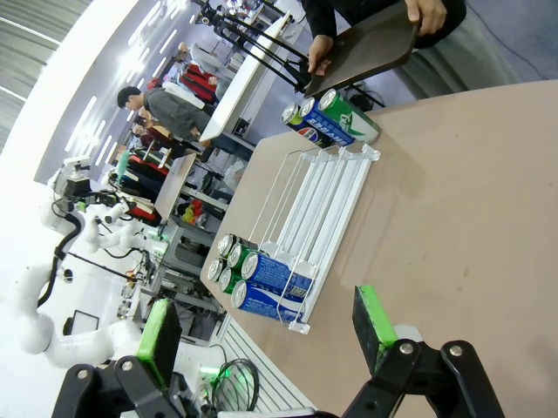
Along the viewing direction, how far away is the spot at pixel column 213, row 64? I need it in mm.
roughly 4057 mm
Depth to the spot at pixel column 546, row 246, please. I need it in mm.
roughly 272 mm
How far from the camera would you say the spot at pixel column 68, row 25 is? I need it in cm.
roughly 300.4 cm
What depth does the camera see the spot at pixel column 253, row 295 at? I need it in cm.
roughly 52.8 cm
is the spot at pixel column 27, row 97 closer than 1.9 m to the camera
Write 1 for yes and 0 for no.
0
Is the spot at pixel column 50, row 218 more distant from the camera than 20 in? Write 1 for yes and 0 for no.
1
